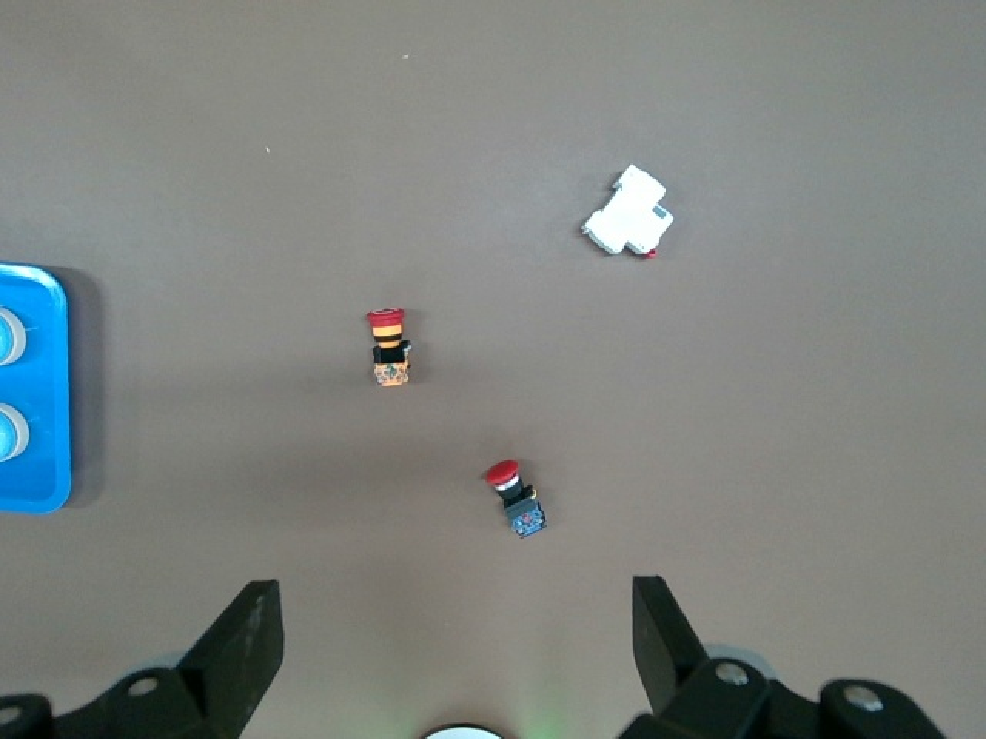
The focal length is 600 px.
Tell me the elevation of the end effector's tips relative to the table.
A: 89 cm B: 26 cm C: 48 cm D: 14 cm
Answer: C: 48 cm
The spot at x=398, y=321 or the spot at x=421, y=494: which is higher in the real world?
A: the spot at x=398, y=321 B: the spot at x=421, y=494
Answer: A: the spot at x=398, y=321
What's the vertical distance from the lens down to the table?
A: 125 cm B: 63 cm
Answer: B: 63 cm
